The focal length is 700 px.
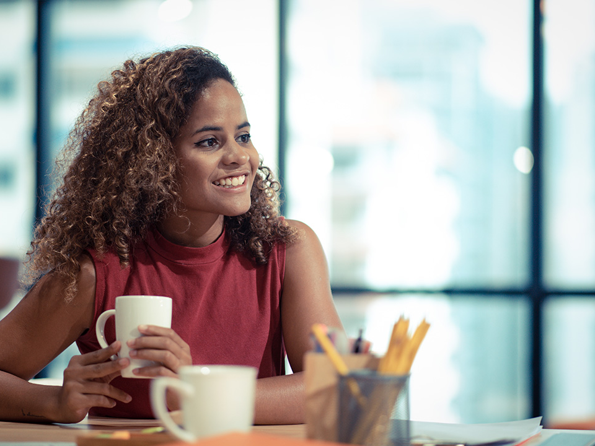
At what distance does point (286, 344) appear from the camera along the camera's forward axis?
4.47 ft

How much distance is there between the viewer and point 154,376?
88cm

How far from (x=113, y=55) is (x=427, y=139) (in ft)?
6.67

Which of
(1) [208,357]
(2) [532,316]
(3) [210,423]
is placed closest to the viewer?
(3) [210,423]

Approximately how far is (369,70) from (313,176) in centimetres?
67

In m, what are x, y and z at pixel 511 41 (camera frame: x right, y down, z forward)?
(1.13, -0.96, 3.77)

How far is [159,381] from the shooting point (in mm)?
638

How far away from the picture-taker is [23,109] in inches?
172

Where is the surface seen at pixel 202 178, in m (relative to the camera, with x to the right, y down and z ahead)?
(-0.18, -0.09, 1.35)

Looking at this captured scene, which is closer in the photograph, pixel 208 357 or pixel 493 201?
pixel 208 357

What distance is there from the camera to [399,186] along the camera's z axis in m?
3.87

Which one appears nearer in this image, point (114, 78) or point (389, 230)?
point (114, 78)

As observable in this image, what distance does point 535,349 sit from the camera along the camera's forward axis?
3644 mm

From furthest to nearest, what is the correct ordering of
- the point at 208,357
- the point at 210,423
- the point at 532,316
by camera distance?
the point at 532,316 → the point at 208,357 → the point at 210,423

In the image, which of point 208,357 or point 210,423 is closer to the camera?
point 210,423

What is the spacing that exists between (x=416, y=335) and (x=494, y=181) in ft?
10.5

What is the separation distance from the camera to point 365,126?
3.93 meters

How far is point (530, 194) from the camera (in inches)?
145

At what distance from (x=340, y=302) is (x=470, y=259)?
73 centimetres

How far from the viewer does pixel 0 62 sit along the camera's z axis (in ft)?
14.6

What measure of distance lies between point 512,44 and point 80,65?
258 centimetres

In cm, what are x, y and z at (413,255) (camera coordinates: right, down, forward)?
(62, 18, 379)

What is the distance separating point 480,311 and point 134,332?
310cm
